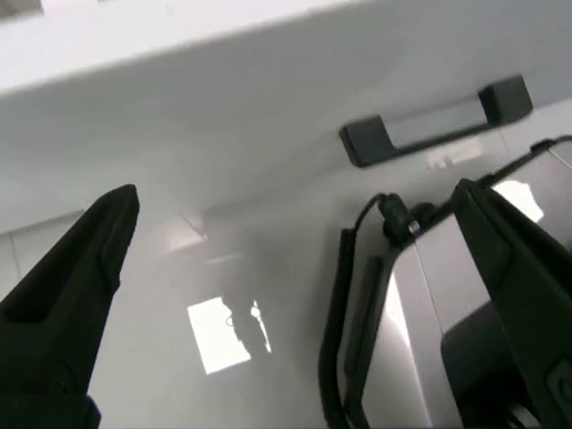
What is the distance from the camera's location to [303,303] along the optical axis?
2.094 feet

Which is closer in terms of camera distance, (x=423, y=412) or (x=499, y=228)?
(x=499, y=228)

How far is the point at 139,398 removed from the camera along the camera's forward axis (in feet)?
1.933

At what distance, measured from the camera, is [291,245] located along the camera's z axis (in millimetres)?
640

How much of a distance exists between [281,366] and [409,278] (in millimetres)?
290

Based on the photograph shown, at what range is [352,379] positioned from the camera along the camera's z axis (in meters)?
0.422

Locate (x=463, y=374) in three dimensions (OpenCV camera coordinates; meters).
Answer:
(0.176, 0.160, 0.426)

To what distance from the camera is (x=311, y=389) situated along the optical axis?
632 mm

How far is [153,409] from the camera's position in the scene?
0.596 meters

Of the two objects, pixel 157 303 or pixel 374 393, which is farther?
pixel 157 303

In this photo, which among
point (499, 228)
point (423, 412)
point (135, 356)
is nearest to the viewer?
point (499, 228)

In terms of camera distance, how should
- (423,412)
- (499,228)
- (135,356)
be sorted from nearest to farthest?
(499,228) < (423,412) < (135,356)

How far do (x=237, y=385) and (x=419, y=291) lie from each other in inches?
13.10

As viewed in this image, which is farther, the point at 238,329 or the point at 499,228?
the point at 238,329

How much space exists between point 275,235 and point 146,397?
29.9cm

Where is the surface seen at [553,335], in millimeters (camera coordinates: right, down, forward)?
(56, 26, 91)

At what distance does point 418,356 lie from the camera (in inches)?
16.48

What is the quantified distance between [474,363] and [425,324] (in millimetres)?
67

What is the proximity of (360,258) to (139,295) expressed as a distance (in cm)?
31.8

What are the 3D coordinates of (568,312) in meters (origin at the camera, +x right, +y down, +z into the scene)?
(0.056, 0.020, 0.086)

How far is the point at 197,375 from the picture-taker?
609 mm

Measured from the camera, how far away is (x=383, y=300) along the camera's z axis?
423mm

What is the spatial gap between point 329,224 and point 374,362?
26.5cm
